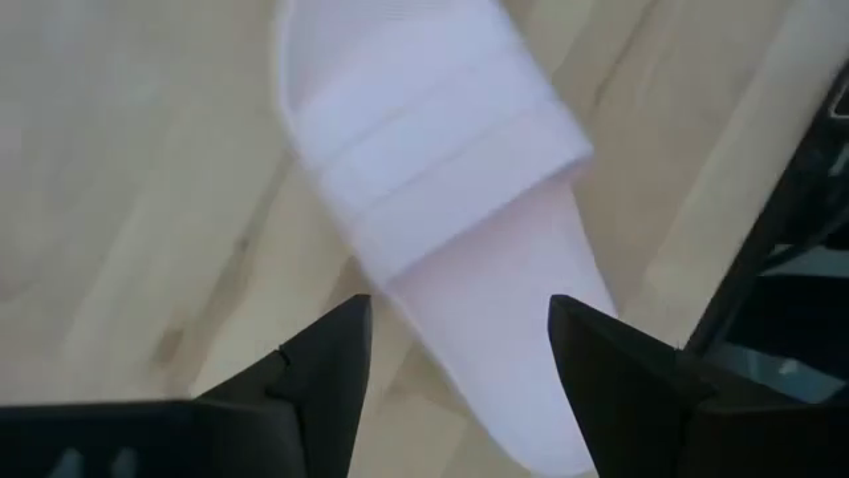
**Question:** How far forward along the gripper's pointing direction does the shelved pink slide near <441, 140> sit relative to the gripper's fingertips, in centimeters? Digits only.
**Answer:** 5.2

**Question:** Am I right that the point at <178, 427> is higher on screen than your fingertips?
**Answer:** no

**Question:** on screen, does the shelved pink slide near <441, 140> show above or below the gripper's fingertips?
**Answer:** above

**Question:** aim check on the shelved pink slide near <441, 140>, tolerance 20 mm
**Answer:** no

